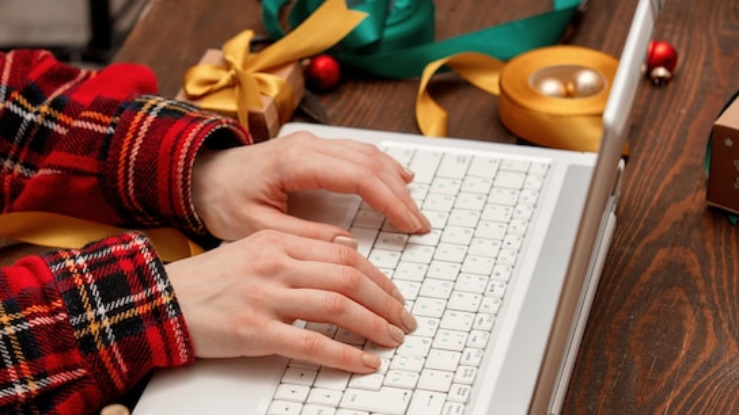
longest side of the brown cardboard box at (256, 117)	8.9 centimetres
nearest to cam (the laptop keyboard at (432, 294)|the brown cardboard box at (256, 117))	the laptop keyboard
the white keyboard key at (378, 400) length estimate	4.0 centimetres
